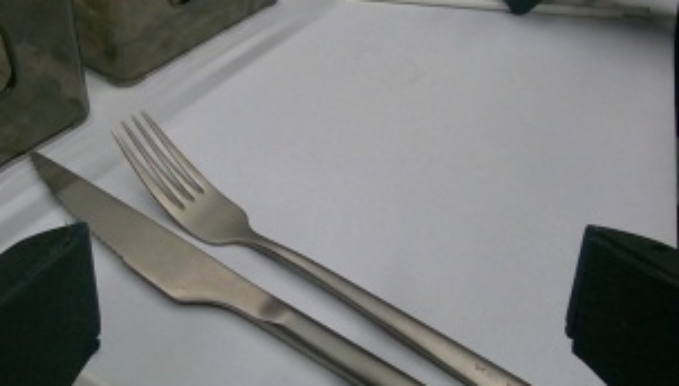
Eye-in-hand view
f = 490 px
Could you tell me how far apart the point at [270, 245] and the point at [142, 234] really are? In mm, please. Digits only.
48
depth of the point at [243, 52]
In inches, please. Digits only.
11.1
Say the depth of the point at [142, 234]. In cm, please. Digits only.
17.5
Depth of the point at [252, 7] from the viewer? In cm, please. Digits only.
30.9
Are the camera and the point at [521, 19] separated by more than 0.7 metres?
no
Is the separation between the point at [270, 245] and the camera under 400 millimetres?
yes
